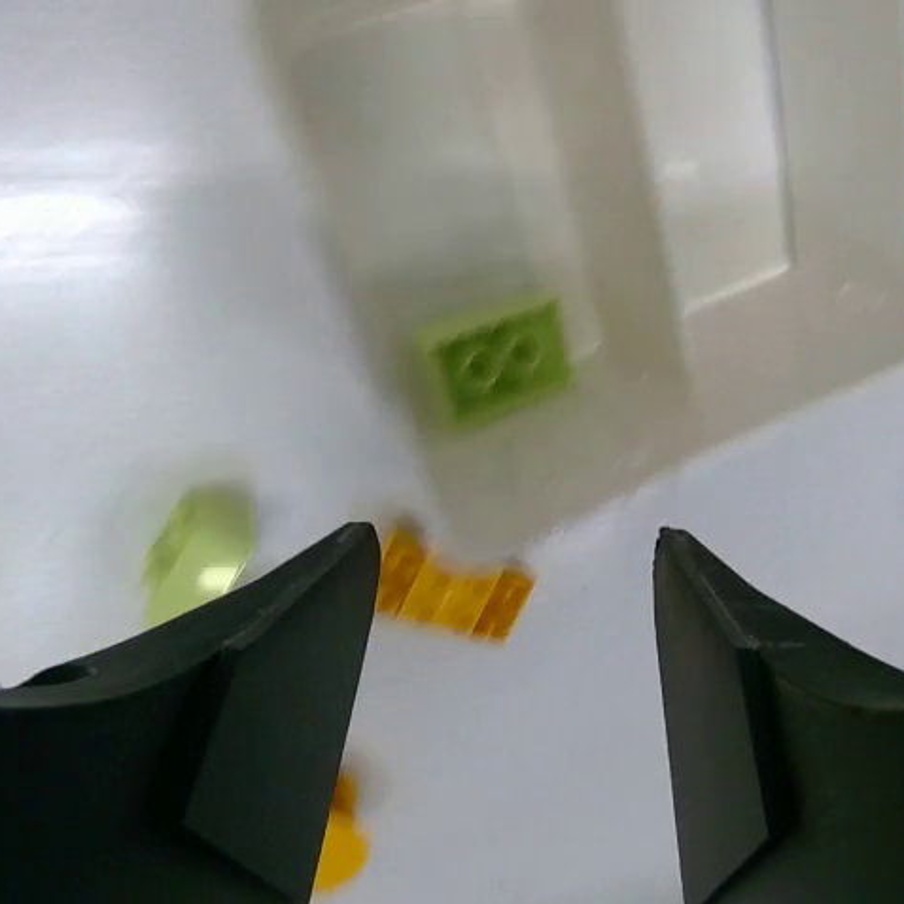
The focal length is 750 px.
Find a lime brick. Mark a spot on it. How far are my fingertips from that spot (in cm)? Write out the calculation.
Where the fingertips would meet: at (503, 544), depth ~ 14.9 cm
Lime brick: at (492, 360), depth ~ 24.9 cm
Ahead = object depth - fingertip depth = 24.9 - 14.9 = 10.0 cm
Right of the fingertips ~ -0.8 cm
Down from the fingertips ~ -5.0 cm
Total distance = sqrt(ahead**2 + right**2 + down**2) = sqrt(10.0**2 + (-0.8)**2 + (-5.0)**2) = 11.2 cm
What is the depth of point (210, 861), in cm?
8.1
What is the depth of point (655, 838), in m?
0.409
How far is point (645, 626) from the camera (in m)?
0.348
